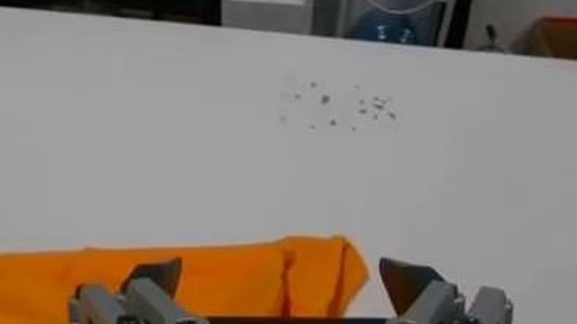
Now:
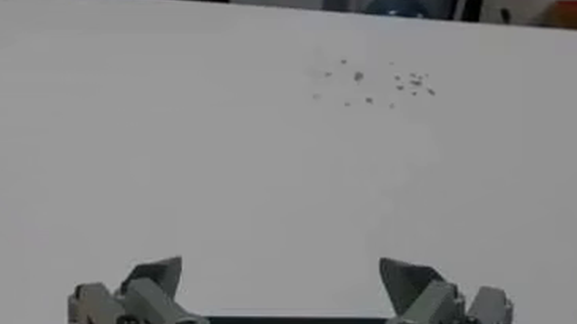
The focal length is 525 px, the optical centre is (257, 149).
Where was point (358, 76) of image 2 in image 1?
[327, 100]
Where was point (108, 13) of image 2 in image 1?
[96, 34]
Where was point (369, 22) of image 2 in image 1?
[343, 47]
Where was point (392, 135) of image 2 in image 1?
[355, 157]
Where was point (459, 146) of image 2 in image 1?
[416, 168]
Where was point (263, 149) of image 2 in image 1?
[234, 169]
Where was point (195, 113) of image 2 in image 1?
[173, 133]
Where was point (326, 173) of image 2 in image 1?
[290, 192]
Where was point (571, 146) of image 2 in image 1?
[519, 169]
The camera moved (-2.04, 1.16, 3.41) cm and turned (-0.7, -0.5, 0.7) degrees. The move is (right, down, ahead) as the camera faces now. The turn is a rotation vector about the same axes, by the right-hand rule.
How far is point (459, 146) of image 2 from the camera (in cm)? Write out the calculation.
In image 1: (416, 168)
Lens distortion: small
Corrected for the turn = (416, 168) rotated by (0.7, 0.5, -0.7) degrees = (421, 160)
Parallax in x = 421 - 459 = -38 px
Pixels from centre = 421 - 257 = 164 px
Depth = (focal length * move right - pixels from centre * move ahead) / parallax = (525 * (-2.04) - 164 * 3.41) / (-38) = (-1071 - 559.24) / (-38) = -1630.24 / (-38) = 42.9 cm
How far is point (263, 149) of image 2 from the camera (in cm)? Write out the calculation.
In image 1: (234, 169)
Lens distortion: small
Corrected for the turn = (234, 169) rotated by (0.7, 0.5, -0.7) degrees = (239, 163)
Parallax in x = 239 - 263 = -24 px
Pixels from centre = 239 - 257 = -18 px
Depth = (focal length * move right - pixels from centre * move ahead) / parallax = (525 * (-2.04) - (-18) * 3.41) / (-24) = (-1071 - (-61.38)) / (-24) = -1009.62 / (-24) = 42.1 cm
